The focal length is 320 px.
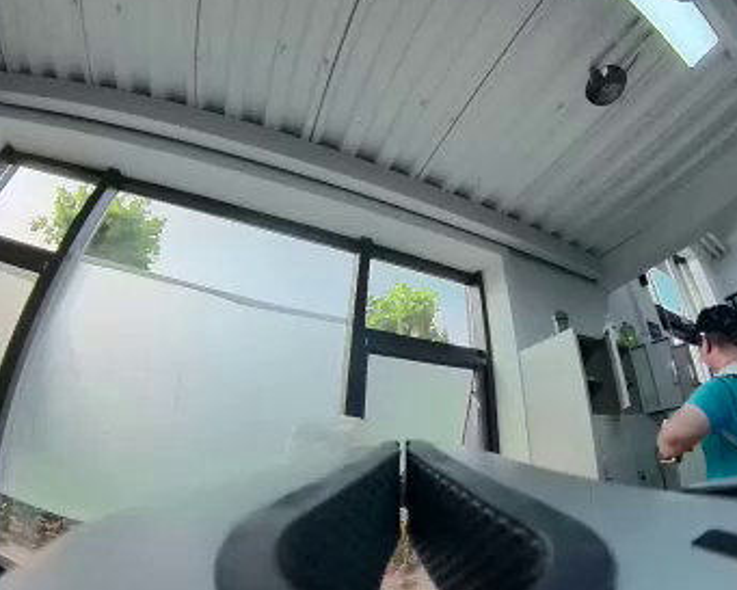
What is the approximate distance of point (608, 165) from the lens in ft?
5.39

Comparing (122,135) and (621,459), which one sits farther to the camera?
(122,135)

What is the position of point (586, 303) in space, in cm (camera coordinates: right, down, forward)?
(176.0, 8.3, 229.6)

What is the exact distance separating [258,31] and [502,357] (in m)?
2.20

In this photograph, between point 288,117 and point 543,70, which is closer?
point 543,70

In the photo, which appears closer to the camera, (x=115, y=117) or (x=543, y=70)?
(x=543, y=70)

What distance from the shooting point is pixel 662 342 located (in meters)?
1.44

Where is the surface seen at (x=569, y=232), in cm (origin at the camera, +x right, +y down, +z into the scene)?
(158.0, -49.0, 225.1)

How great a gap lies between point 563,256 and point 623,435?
144.8 centimetres

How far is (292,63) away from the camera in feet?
4.47

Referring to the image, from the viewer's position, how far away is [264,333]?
1667mm

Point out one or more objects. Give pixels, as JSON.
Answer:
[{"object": "window", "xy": [202, 355]}]

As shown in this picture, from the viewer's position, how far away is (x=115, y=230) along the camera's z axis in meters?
1.58

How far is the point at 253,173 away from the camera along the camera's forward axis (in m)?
1.67

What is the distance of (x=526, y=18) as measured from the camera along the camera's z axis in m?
1.04

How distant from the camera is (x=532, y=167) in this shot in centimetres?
176.6

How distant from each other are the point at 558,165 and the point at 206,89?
6.870ft

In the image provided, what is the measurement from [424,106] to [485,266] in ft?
3.98
